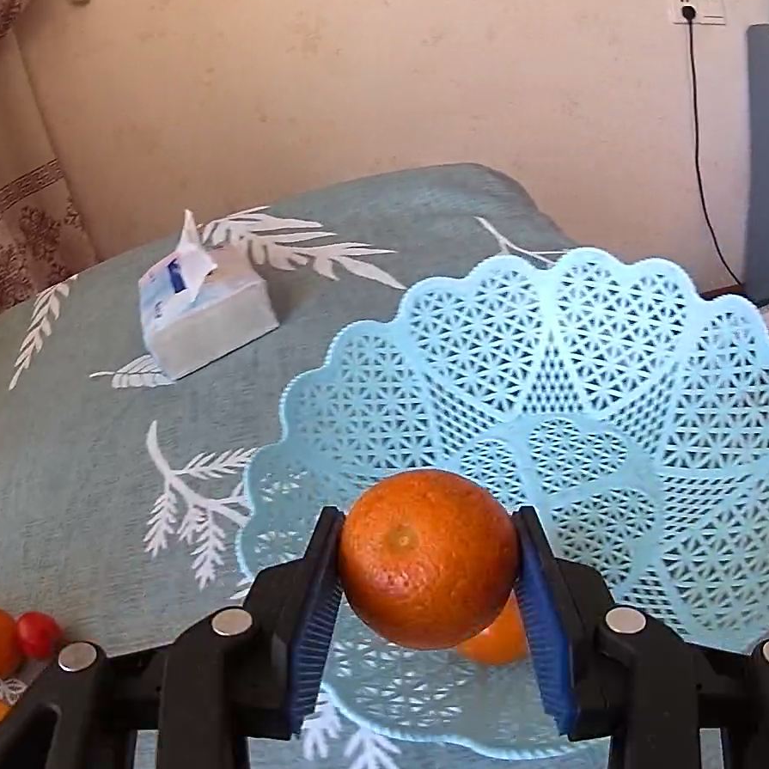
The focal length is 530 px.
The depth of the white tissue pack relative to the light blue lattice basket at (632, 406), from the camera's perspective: farther.
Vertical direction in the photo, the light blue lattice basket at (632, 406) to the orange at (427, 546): down.
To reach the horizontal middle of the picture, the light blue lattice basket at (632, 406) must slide left.
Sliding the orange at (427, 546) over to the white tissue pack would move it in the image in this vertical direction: up.
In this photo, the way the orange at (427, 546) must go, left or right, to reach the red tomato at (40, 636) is left.
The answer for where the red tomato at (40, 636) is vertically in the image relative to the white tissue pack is down.
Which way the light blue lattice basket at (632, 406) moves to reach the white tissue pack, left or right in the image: left.
